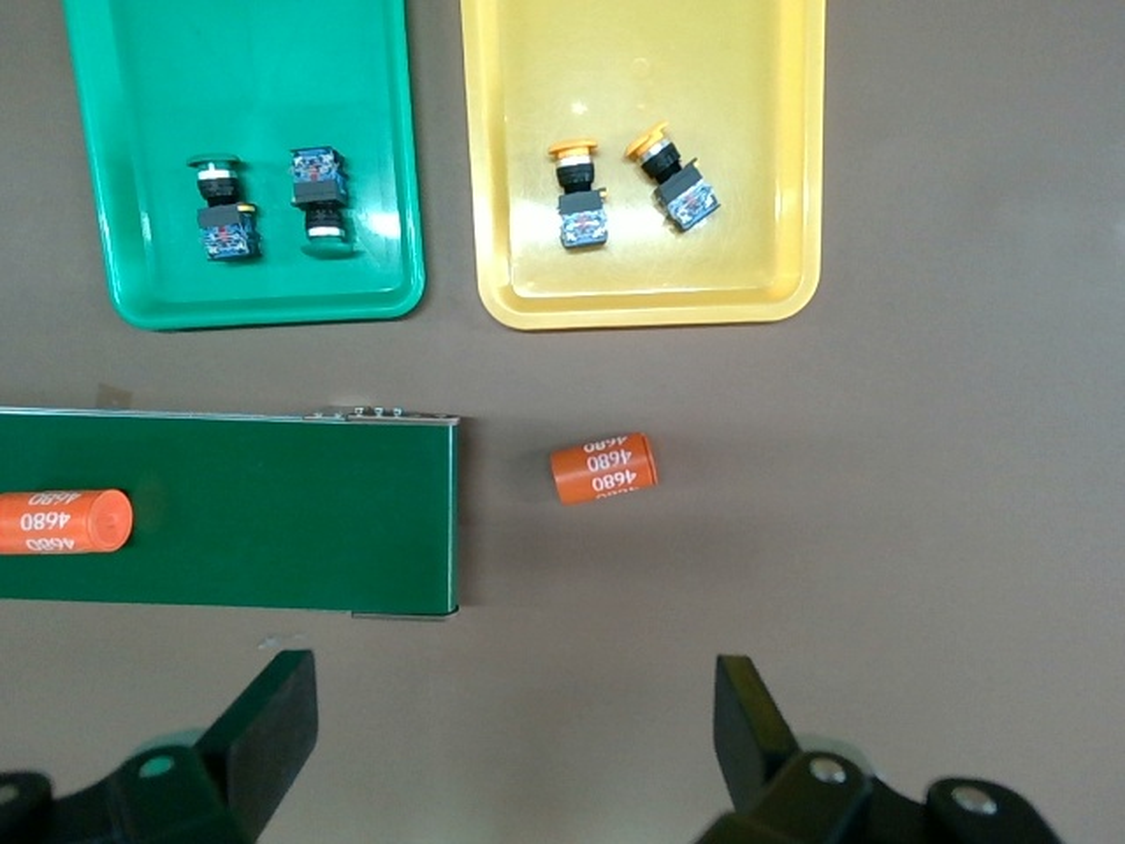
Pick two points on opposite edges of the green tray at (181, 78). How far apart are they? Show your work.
Real span ≈ 25.2 cm
Edge pixels: (89, 166), (414, 149)
Span in the image = √((414 − 89)² + (166 − 149)²) = 325 px
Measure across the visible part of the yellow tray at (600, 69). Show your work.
Real span ≈ 26.6 cm
Edge pixels: (471, 165), (820, 165)
Span in the image = 820 − 471 = 349 px
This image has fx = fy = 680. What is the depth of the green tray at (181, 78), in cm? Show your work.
Distance = focal length × real span ÷ span in the image = 680 × 25.2 ÷ 325 = 52.7 cm
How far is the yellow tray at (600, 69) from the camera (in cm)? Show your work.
Distance = focal length × real span ÷ span in the image = 680 × 26.6 ÷ 349 = 51.8 cm
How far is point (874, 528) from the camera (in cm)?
58.1
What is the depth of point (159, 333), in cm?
56.5
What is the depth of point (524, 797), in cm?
63.1
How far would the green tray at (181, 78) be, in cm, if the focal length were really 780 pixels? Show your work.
Distance = focal length × real span ÷ span in the image = 780 × 25.2 ÷ 325 = 60.5 cm
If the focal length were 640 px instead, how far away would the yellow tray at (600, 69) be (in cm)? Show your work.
Distance = focal length × real span ÷ span in the image = 640 × 26.6 ÷ 349 = 48.8 cm
